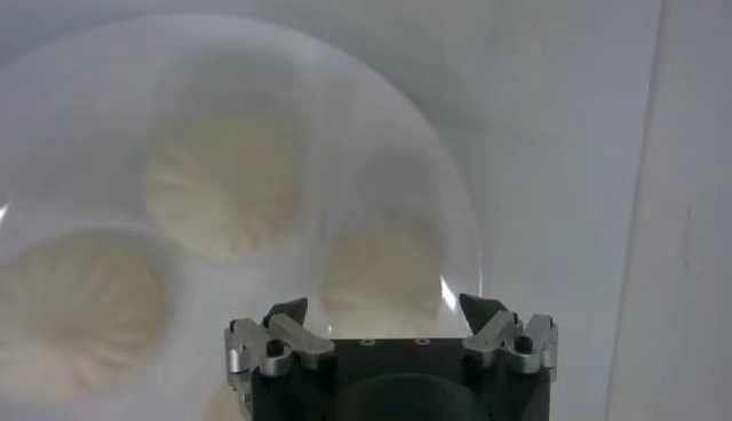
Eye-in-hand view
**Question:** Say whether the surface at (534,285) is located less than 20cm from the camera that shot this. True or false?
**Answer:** false

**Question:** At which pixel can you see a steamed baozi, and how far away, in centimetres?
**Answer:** (383,265), 24.9cm

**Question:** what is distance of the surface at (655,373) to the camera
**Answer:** approx. 33.5cm

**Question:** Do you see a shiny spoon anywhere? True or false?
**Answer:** false

